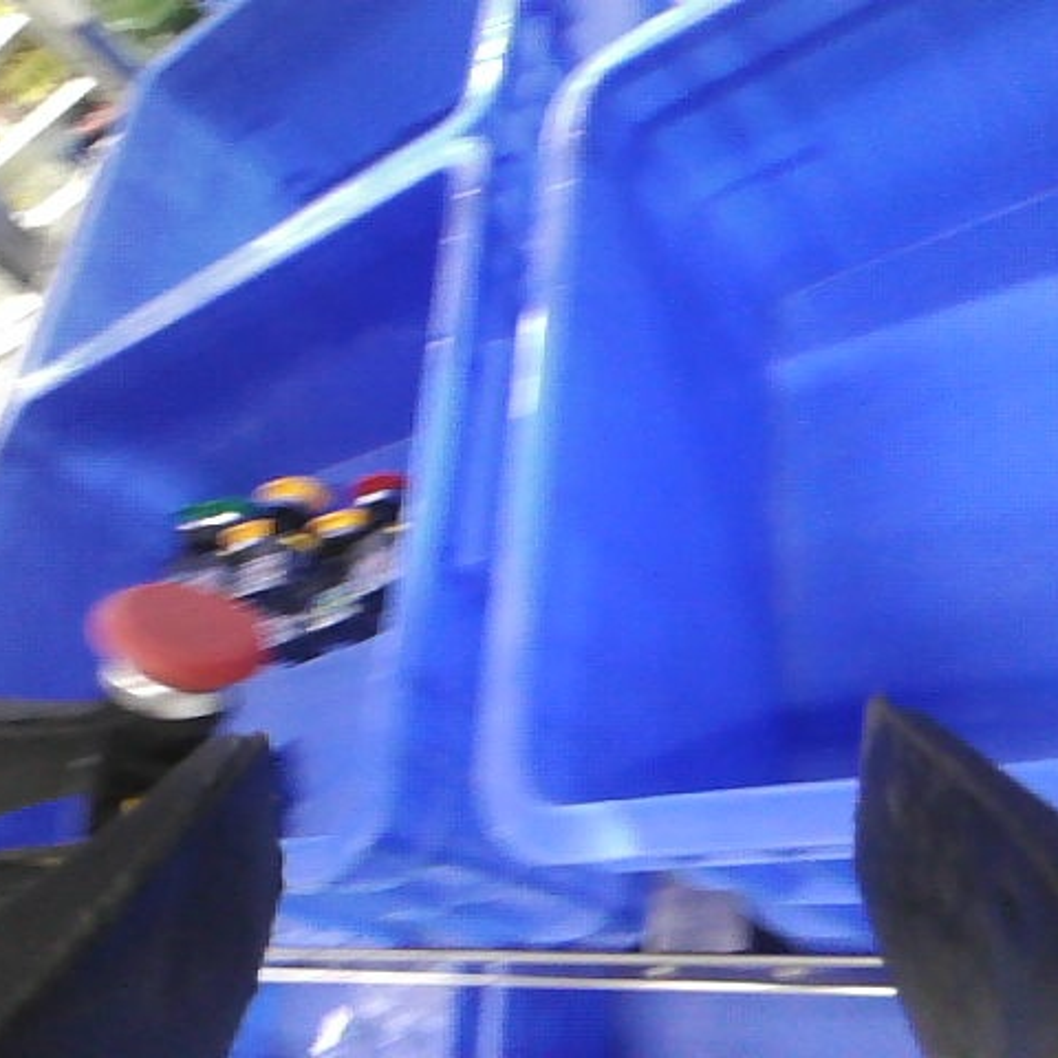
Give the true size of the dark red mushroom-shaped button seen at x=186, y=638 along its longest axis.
3.8 centimetres
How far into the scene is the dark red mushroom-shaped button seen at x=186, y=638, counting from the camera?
24.3 centimetres
